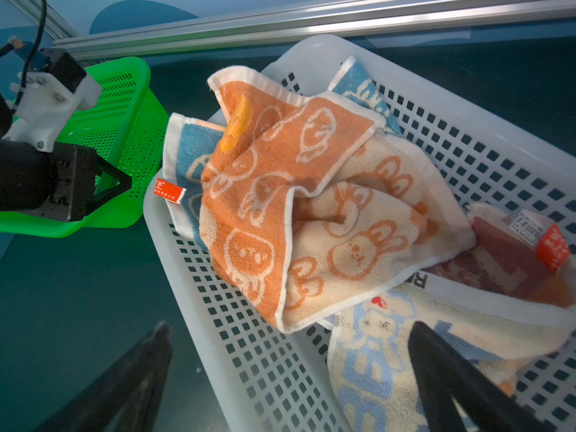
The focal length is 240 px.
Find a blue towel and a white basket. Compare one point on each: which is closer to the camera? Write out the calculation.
Blue towel: pixel (191, 150), depth ≈ 26.2 cm
White basket: pixel (164, 247), depth ≈ 22.7 cm
Depths: 22.7 < 26.2
Closer to the camera: white basket
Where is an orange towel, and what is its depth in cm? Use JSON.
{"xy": [273, 179], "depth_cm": 23.6}
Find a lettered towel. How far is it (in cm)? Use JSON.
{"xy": [365, 374], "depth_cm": 21.5}
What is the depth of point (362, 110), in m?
0.237
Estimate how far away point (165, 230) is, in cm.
23.9
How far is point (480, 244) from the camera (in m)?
0.230
